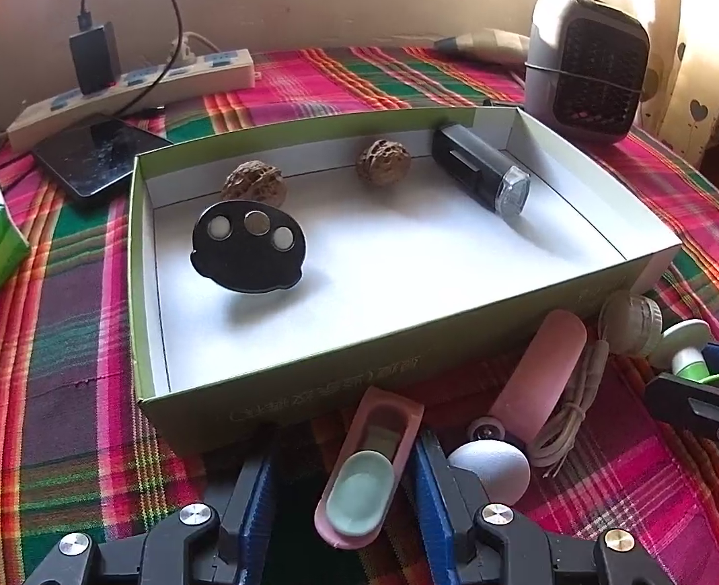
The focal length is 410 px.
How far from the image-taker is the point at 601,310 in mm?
159

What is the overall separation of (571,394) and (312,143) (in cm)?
17.7

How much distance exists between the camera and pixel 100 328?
0.150m

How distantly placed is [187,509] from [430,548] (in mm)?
54

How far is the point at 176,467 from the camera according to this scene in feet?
0.374

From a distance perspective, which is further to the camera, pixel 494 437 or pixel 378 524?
pixel 494 437

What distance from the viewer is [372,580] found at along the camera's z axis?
0.096 meters

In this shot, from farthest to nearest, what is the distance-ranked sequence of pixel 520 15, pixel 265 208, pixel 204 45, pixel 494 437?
pixel 520 15
pixel 204 45
pixel 265 208
pixel 494 437

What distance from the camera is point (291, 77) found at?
0.375 m

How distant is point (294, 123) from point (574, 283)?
15.6 cm

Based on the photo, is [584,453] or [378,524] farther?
[584,453]

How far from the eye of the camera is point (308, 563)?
9.9cm

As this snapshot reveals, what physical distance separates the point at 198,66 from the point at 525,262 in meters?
0.339

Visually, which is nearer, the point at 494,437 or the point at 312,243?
the point at 494,437

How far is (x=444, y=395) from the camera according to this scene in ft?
0.456

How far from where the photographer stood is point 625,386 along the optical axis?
146mm

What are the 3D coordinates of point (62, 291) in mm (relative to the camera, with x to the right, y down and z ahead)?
(-143, -4, 163)

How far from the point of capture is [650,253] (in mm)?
150

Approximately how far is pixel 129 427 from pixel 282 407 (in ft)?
0.192

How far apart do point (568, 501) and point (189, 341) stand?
148 millimetres

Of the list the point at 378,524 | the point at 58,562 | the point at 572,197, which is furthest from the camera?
the point at 572,197

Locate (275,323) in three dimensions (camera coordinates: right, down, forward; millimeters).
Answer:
(-32, 12, 155)

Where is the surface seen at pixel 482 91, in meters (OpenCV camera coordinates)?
(0.130, -0.213, 0.388)
